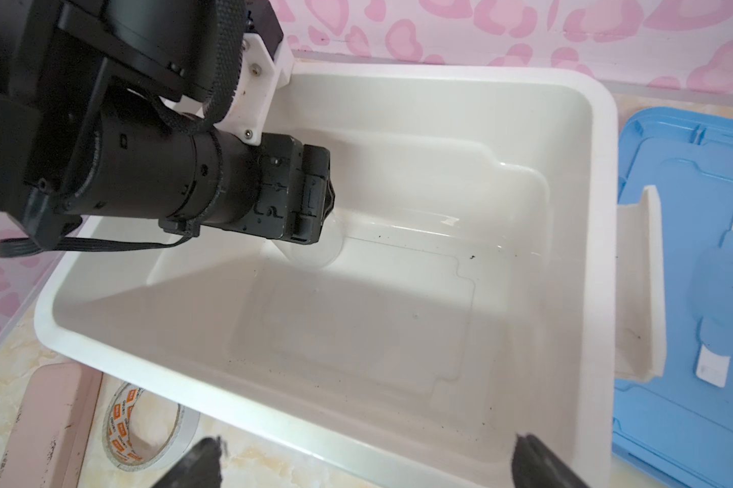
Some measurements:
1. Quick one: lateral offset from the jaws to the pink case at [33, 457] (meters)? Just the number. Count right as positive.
-0.323
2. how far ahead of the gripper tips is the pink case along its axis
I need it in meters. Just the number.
0.159
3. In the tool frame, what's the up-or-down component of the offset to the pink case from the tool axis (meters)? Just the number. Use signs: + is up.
-0.223
